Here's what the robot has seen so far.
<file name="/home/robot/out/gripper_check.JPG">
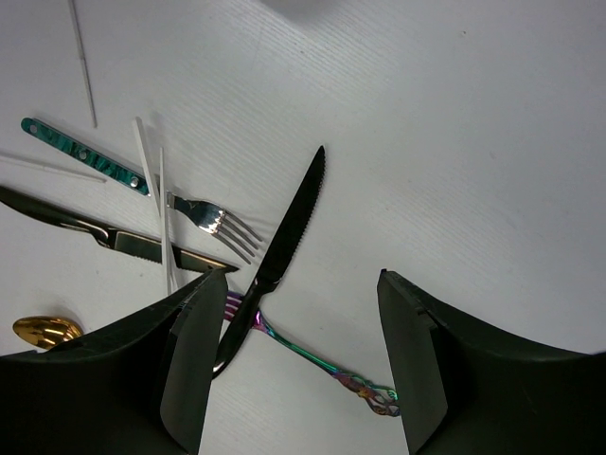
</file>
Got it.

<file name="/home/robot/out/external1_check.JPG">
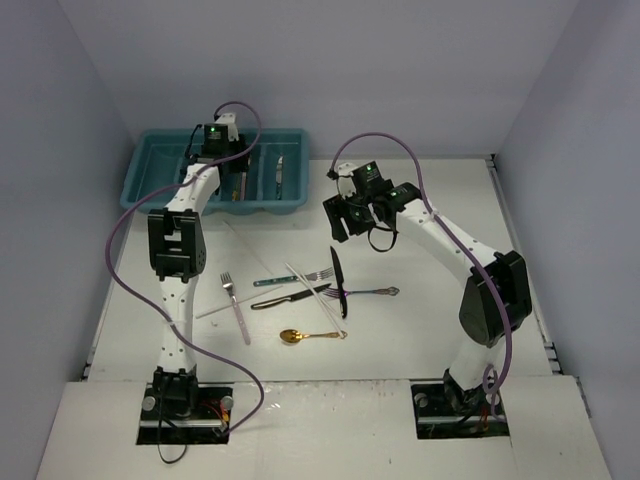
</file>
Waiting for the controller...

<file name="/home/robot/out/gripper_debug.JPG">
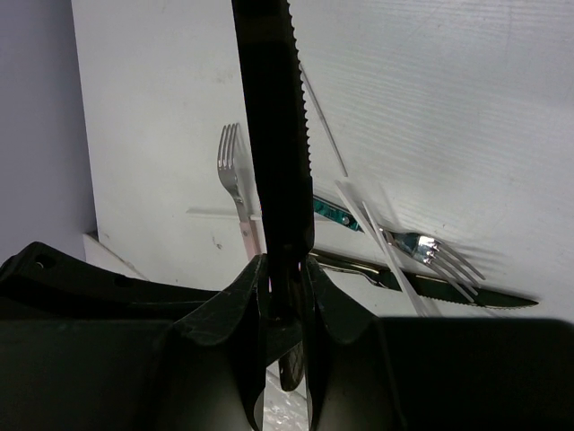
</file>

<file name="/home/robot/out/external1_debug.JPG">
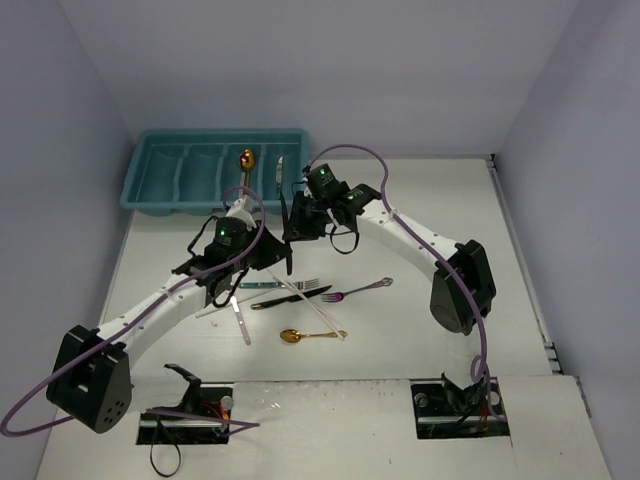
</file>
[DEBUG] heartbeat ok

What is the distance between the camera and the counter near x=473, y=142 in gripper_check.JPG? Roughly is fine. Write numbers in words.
two hundred sixty-one millimetres

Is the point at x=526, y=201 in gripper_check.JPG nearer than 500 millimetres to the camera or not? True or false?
true

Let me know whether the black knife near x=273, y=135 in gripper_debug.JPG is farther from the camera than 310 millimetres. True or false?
false

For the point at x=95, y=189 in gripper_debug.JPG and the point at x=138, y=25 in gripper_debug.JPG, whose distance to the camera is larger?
the point at x=95, y=189 in gripper_debug.JPG

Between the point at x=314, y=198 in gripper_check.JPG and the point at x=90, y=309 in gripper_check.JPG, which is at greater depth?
the point at x=90, y=309 in gripper_check.JPG

